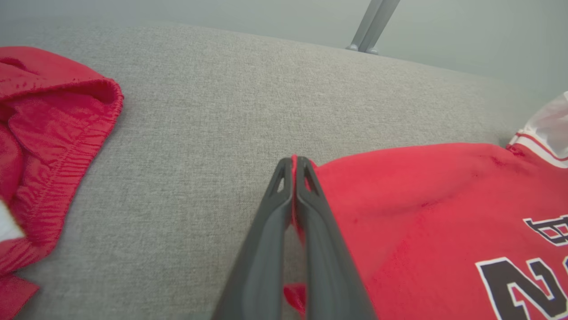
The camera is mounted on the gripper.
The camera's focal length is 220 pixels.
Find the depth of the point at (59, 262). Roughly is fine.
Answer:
About 10 centimeters.
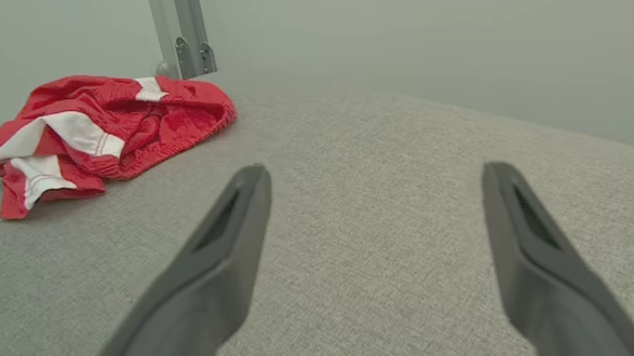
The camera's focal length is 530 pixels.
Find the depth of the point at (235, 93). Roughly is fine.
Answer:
About 58 centimeters.
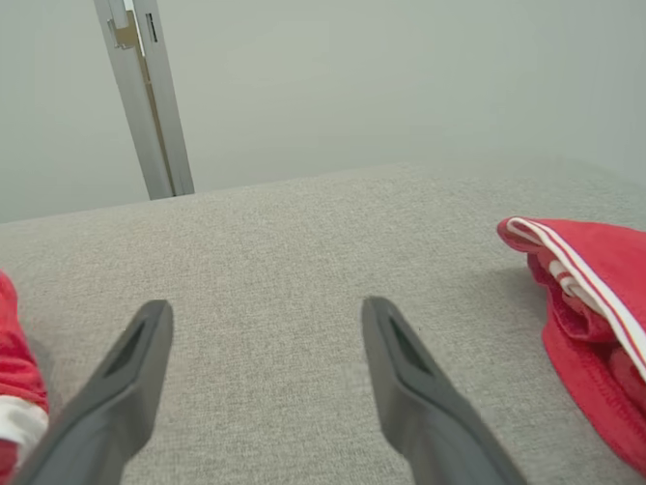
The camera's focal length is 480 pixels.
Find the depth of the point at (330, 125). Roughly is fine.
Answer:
About 74 centimeters.
